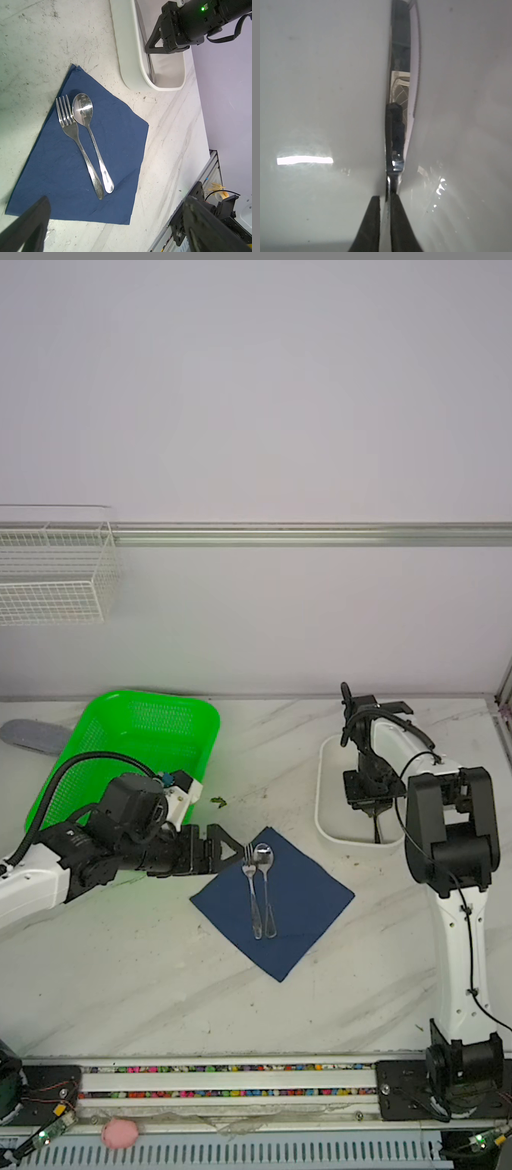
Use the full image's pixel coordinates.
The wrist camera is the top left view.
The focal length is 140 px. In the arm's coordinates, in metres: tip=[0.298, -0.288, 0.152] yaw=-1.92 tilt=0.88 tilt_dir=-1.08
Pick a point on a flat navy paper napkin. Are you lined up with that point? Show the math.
Flat navy paper napkin: at (56, 170)
Spot straight below the gripper: (56, 175)
Error right in the image ≈ -0.001 m
Error up in the image ≈ 0.007 m
Image right, in the arm's axes = (cos(yaw), sin(yaw)) = (cos(-1.92), sin(-1.92)) = (-0.342, -0.940)
Image up, in the arm's axes = (-sin(yaw), cos(yaw)) = (0.940, -0.342)
Move = error right · image right + error up · image up = -0.001 · (-0.342, -0.940) + 0.007 · (0.940, -0.342) = (0.007, -0.001) m
Target = tip + move = (0.298, -0.288) + (0.007, -0.001) = (0.305, -0.289) m
Length of the move = √(0.007² + (-0.001)²) = 0.007 m
Lined up (within 0.02 m)? 0.007 < 0.02, so yes
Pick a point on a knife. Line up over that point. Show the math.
Knife: at (152, 71)
Spot straight below the gripper: (56, 175)
Error right in the image ≈ 0.213 m
Error up in the image ≈ 0.209 m
Image right, in the arm's axes = (cos(yaw), sin(yaw)) = (cos(-1.92), sin(-1.92)) = (-0.342, -0.940)
Image up, in the arm's axes = (-sin(yaw), cos(yaw)) = (0.940, -0.342)
Move = error right · image right + error up · image up = 0.213 · (-0.342, -0.940) + 0.209 · (0.940, -0.342) = (0.124, -0.272) m
Target = tip + move = (0.298, -0.288) + (0.124, -0.272) = (0.422, -0.560) m
Length of the move = √(0.124² + (-0.272)²) = 0.299 m
Lined up before moving (within 0.02 m)? 0.299 ≥ 0.02, so no
